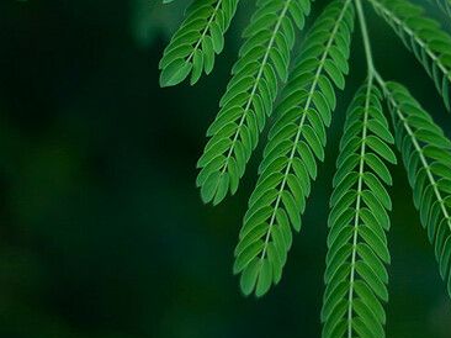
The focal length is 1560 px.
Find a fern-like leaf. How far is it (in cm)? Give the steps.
Location: (293, 149)
Endpoints: (249, 292), (340, 1)
Apparent span = sqrt((340 - 249)^2 + (292 - 1)^2) = 305 px
Actual span ≈ 7.6 cm
Depth = focal length * actual span / apparent span = 1560 * 7.6 / 305 = 38.9 cm
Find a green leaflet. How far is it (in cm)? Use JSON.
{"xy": [357, 247], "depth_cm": 38.0}
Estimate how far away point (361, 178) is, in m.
0.39
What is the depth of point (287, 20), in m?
0.41
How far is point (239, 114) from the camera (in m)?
0.39
